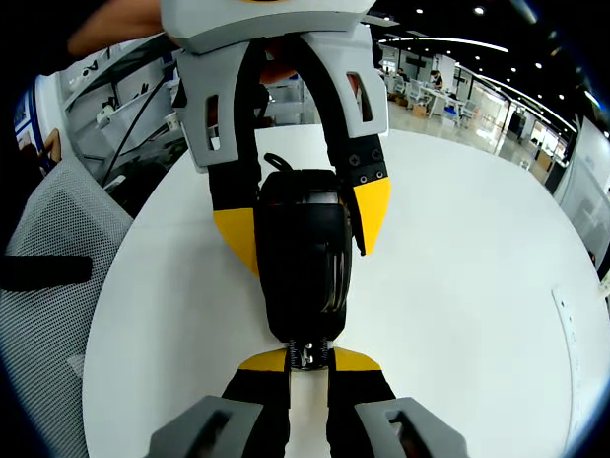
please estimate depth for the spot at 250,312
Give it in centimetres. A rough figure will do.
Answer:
14 cm, roughly.
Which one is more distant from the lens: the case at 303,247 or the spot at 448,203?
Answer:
The spot at 448,203 is farther.
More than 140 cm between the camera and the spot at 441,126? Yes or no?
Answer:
Yes.
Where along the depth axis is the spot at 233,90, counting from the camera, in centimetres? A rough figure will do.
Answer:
Somewhere near 8 cm.
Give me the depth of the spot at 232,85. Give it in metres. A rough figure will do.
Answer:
Depth: 0.08 m.
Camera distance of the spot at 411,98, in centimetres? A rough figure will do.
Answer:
The depth is 338 cm.
